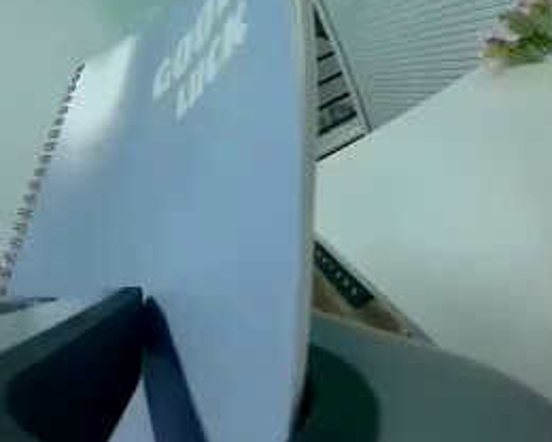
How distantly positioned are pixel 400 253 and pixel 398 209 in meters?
0.075

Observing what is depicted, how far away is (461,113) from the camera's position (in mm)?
493

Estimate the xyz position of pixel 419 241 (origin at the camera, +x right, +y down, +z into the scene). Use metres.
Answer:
(0.134, 0.022, 0.316)

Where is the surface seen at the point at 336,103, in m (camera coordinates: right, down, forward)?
(0.542, -0.957, 2.655)

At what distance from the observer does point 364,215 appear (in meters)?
0.384

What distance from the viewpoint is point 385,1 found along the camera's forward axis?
2.750 feet

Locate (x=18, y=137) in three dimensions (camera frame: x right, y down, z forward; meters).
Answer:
(-1.609, -0.462, 1.544)

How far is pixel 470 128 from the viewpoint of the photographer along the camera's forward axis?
44.6 cm

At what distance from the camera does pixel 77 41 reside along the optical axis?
1469mm

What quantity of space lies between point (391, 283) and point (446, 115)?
0.361m

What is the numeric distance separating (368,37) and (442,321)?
1.043 m

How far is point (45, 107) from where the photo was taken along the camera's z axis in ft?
5.059

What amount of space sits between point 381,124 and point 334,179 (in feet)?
2.901

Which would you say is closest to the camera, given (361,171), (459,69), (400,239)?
(400,239)

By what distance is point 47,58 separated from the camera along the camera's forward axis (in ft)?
4.732

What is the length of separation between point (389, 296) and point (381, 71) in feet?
3.313

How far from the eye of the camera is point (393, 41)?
0.922 m

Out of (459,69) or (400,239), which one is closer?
(400,239)

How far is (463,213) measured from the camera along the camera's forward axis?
31.9cm

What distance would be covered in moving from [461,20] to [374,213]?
2.126 ft

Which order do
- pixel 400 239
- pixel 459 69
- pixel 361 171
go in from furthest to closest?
pixel 459 69 → pixel 361 171 → pixel 400 239

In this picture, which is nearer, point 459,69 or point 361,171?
point 361,171
